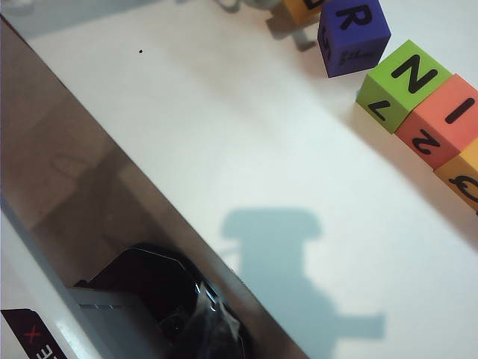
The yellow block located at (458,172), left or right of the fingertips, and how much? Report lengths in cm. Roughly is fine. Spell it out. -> right by nineteen centimetres
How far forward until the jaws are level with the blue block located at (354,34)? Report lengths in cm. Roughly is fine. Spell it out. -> twenty-seven centimetres
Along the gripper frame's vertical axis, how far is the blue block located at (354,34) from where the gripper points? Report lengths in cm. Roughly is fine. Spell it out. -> up by three centimetres
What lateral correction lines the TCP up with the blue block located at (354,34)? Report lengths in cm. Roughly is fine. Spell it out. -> right by ten centimetres
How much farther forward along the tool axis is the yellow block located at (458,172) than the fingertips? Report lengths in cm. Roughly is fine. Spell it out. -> nineteen centimetres
